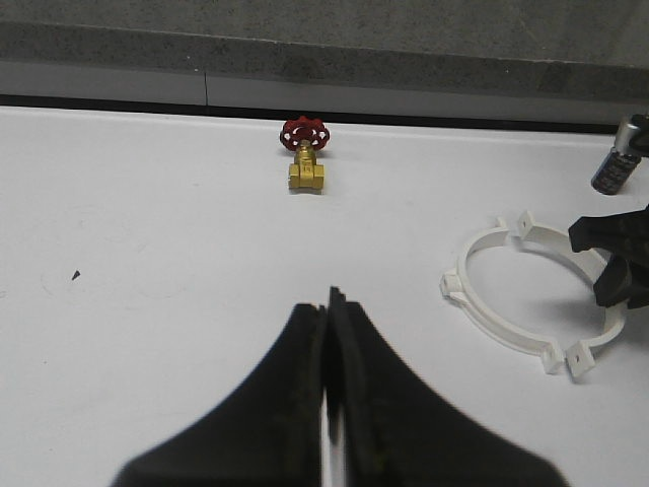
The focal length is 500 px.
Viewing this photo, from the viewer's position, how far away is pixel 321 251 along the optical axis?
1.459 ft

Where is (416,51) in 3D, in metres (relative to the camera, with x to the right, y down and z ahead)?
(0.095, -0.177, 0.521)

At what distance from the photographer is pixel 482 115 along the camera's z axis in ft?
1.966

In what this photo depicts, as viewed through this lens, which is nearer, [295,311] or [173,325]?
[295,311]

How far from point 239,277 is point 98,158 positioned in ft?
0.676

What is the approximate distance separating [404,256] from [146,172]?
0.263m

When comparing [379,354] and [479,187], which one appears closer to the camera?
[379,354]

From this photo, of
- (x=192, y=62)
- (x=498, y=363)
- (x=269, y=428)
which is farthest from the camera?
(x=192, y=62)

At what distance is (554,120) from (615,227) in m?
0.300

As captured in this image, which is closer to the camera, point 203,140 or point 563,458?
point 563,458

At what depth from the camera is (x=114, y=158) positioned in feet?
1.641

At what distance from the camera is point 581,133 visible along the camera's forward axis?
62.3cm

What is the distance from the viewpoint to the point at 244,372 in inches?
14.02

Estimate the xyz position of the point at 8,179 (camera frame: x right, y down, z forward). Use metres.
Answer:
(-0.294, -0.039, 0.466)

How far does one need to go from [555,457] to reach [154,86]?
0.502 metres

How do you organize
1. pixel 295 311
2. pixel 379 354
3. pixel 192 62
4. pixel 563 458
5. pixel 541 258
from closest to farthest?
1. pixel 379 354
2. pixel 295 311
3. pixel 563 458
4. pixel 541 258
5. pixel 192 62

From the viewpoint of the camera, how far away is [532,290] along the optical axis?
438mm

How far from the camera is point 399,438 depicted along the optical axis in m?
0.067

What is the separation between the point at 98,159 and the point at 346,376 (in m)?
0.477

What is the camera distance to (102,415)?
1.066ft

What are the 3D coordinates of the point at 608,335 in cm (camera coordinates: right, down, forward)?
(21.7, 8.7, 38.4)

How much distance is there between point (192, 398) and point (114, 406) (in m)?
0.050

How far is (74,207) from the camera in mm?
449
